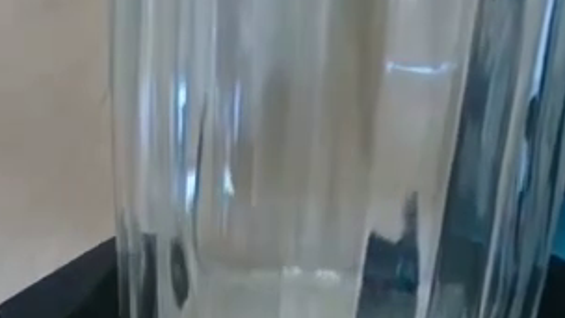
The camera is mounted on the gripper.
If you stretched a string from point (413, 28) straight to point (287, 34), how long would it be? 1.4 centimeters
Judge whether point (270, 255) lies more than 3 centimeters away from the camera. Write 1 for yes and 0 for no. 1
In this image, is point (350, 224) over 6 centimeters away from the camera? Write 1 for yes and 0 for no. 1
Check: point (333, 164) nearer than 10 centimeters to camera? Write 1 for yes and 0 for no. 1
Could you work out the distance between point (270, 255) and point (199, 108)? 2.0 centimeters
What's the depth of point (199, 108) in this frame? 7.2 centimeters
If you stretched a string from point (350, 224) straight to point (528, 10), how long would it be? 3.2 centimeters
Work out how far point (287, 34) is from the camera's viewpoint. 6.8 centimeters
